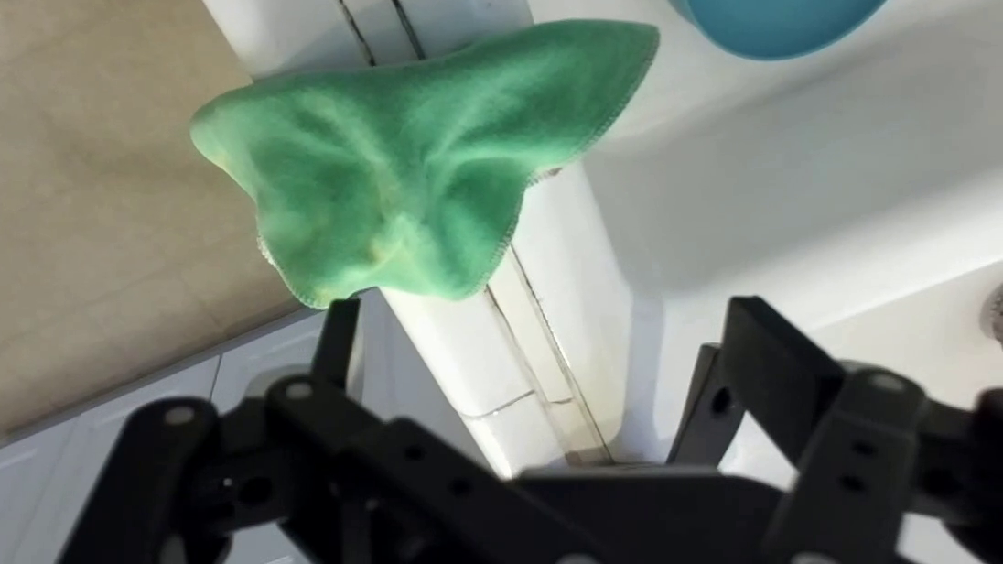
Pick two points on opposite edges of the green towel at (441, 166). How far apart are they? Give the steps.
Actual size ≈ 7.8 cm
Endpoints: (420, 61), (467, 296)
Apparent size = sqrt((467 - 420)^2 + (296 - 61)^2) = 240 px
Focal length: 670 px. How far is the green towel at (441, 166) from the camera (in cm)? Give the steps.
Depth = focal length * actual size / apparent size = 670 * 7.8 / 240 = 21.8 cm
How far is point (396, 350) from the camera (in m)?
1.130
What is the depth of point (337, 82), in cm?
20.9
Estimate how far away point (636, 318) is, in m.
0.318
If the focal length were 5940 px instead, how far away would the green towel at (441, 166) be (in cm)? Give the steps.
Depth = focal length * actual size / apparent size = 5940 * 7.8 / 240 = 193.1 cm
